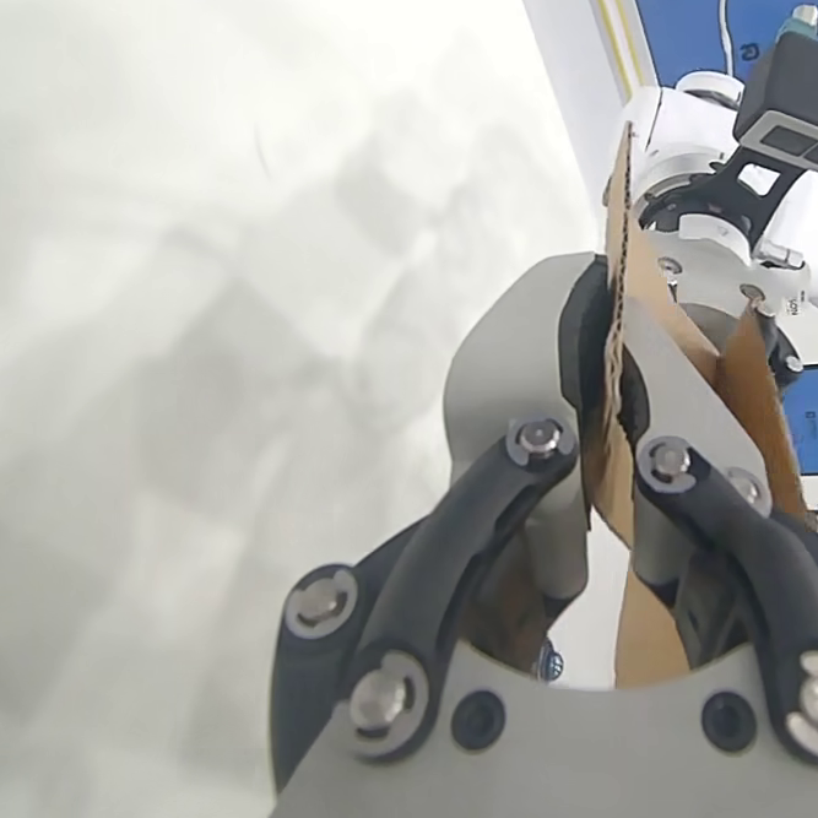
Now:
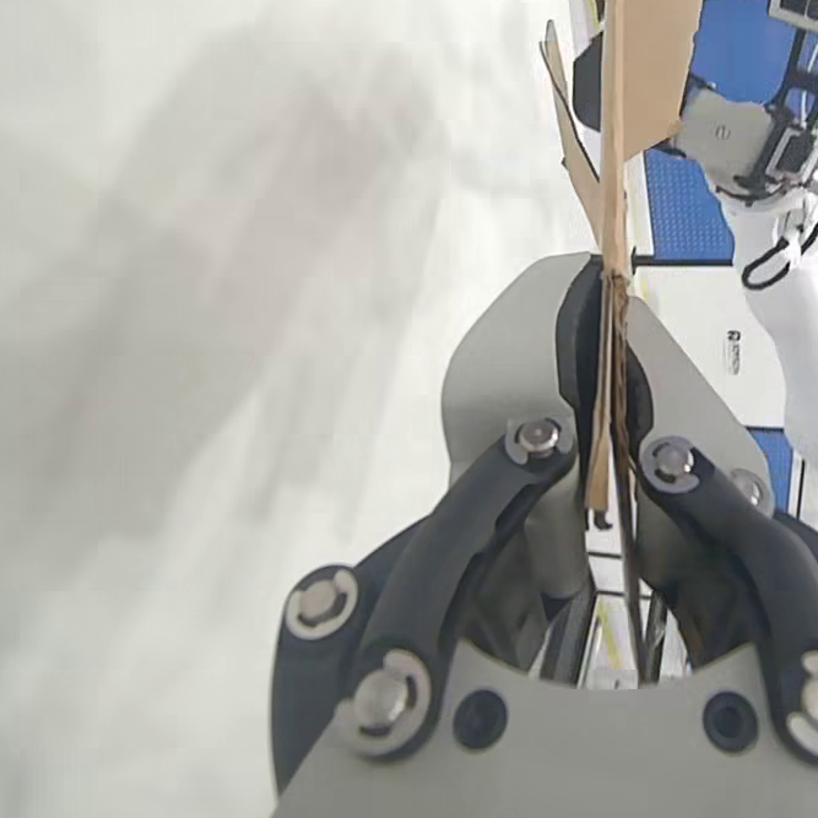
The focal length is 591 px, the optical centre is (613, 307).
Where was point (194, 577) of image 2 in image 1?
[186, 698]
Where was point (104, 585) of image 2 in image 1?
[95, 731]
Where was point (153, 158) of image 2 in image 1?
[49, 338]
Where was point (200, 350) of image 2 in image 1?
[144, 496]
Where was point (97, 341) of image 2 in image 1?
[32, 525]
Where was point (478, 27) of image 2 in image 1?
[410, 67]
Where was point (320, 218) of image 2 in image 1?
[254, 327]
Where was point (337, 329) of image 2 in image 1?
[298, 425]
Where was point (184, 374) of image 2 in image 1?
[132, 524]
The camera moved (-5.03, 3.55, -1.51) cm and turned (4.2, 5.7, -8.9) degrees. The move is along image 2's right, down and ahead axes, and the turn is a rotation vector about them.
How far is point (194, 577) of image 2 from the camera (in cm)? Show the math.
In image 1: (186, 698)
Lens distortion: too large to triangulate
Depth by eye ≈ 17.7 cm
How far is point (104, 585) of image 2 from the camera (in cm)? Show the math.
In image 1: (95, 731)
Lens distortion: too large to triangulate
Depth by eye ≈ 14.8 cm
